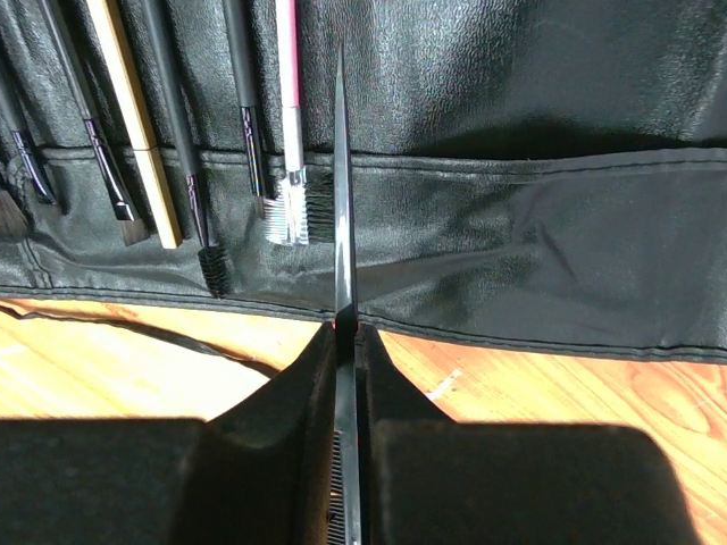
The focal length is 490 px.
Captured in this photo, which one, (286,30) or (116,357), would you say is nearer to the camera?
(286,30)

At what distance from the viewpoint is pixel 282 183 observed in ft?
0.544

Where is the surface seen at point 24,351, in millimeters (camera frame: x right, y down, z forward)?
(-196, 46, 282)

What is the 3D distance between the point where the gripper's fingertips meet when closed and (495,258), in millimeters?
55

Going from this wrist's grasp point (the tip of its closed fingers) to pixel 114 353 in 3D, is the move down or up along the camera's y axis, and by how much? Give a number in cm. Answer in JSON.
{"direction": "down", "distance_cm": 2.5}

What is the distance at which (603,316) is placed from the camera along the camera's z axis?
0.169 m

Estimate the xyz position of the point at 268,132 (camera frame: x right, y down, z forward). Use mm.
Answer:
(-31, -46, 162)

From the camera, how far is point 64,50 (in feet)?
0.514

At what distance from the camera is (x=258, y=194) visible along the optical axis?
169 mm

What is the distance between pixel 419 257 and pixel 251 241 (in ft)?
0.213

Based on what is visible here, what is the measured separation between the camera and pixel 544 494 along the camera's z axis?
30 mm

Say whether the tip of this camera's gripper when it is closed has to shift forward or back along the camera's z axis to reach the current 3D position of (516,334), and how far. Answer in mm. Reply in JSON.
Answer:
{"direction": "forward", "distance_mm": 32}

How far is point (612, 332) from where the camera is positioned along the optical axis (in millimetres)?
172

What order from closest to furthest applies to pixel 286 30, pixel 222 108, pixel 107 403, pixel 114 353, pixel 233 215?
pixel 286 30
pixel 222 108
pixel 233 215
pixel 114 353
pixel 107 403

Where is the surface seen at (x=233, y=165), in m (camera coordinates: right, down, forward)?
(-0.046, -0.038, 0.172)

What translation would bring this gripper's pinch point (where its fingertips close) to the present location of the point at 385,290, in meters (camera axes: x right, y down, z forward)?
(0.012, -0.012, 0.033)

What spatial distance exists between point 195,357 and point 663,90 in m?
0.223

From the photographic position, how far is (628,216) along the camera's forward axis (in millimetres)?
148

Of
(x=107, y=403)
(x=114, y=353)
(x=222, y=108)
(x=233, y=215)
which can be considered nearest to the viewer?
(x=222, y=108)

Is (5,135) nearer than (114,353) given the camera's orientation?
Yes

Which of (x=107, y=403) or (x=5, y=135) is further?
(x=107, y=403)

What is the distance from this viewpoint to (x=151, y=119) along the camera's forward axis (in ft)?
0.563

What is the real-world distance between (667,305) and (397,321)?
94 mm

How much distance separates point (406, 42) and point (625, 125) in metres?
0.066

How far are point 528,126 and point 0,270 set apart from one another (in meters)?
0.242

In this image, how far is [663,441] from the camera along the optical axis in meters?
0.207
